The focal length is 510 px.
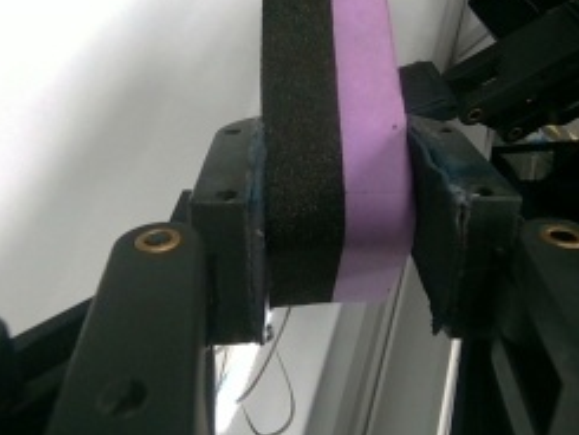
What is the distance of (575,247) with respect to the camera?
0.074 meters

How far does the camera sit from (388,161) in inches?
3.88

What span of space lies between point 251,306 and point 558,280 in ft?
0.151

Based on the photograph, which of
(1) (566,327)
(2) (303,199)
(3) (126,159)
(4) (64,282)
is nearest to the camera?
(1) (566,327)

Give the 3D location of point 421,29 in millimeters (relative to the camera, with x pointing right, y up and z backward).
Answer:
(73, 104, -276)

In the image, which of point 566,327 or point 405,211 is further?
point 405,211

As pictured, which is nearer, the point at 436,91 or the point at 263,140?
the point at 263,140

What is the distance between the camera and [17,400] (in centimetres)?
6.5

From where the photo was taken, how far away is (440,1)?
0.293 metres

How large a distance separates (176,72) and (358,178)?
124 mm

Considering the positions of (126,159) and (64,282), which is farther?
(126,159)

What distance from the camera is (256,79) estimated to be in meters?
0.213

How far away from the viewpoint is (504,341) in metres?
0.081

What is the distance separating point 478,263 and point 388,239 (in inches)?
0.83

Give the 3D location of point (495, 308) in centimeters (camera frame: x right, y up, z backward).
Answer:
(3.4, -1.5, -8.4)

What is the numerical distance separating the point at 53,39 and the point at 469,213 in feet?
0.530

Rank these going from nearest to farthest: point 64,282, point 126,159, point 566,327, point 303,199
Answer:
point 566,327
point 303,199
point 64,282
point 126,159

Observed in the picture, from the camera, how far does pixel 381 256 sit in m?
0.101

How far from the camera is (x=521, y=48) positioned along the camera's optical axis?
160 millimetres

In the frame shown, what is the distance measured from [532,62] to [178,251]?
0.437ft

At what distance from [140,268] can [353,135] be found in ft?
0.160

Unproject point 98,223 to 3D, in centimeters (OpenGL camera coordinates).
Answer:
(-6.1, -0.2, -16.6)

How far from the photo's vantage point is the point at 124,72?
187mm
